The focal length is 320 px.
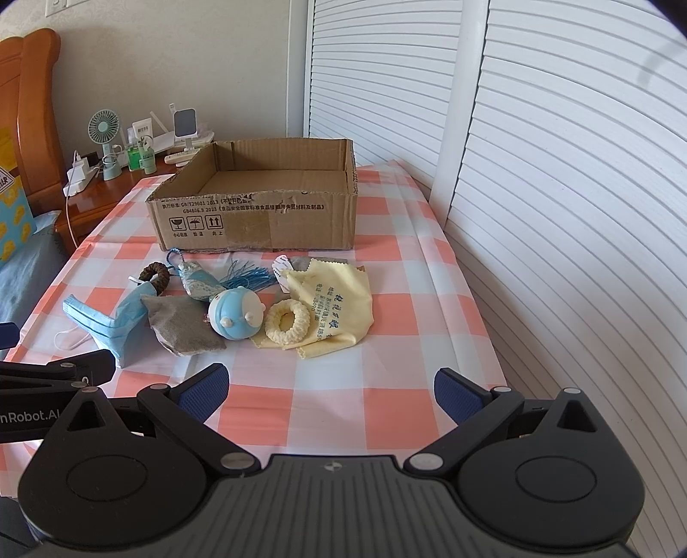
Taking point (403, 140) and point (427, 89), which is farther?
point (403, 140)

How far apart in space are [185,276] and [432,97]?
1.660ft

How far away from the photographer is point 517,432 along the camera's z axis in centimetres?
7.8

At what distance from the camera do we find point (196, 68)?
797 mm

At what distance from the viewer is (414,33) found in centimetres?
44.3

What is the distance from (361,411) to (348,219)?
0.21 metres

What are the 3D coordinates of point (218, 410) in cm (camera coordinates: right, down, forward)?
(-9.1, 9.2, 23.3)

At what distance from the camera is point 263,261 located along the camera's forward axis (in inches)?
14.75

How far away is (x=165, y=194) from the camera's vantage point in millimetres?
374

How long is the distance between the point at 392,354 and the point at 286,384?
0.10m

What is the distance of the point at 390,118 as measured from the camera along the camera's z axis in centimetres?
61.3

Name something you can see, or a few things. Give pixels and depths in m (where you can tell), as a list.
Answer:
- cream ring [288, 323]
- yellow cloth [339, 309]: 0.305 m
- round blue-and-white toy [235, 317]: 0.259 m

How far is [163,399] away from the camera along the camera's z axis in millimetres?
77

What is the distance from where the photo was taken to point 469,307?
1.063 ft

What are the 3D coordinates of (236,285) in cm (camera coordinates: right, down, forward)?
(-10.5, -1.0, 33.9)

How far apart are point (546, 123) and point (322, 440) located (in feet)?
1.33

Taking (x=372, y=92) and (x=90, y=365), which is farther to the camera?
(x=372, y=92)

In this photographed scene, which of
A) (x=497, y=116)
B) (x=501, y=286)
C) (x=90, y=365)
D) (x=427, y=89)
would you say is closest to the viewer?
(x=90, y=365)
